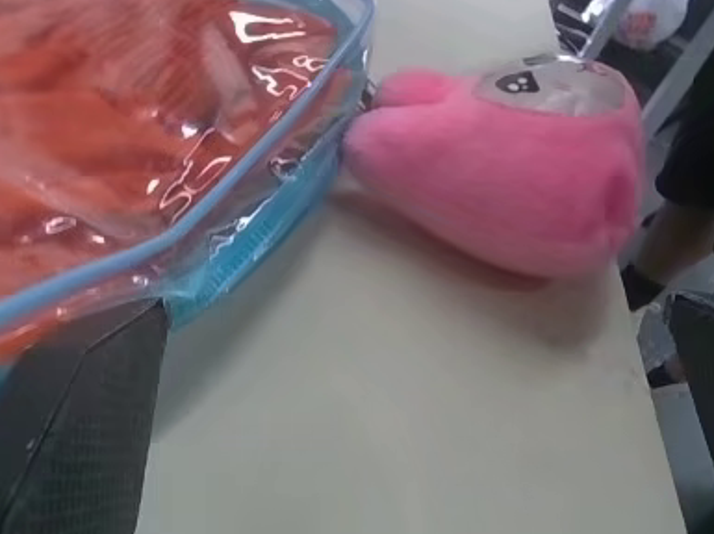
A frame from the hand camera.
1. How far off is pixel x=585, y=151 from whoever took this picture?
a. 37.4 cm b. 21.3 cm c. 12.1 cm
b
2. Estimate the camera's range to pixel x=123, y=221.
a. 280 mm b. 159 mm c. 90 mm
b
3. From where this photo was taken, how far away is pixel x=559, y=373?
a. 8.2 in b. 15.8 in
a
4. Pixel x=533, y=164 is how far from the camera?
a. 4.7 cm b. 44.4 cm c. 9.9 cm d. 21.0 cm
d
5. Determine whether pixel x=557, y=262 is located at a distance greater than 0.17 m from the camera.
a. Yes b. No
a
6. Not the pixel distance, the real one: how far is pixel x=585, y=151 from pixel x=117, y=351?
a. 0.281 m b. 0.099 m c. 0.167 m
c
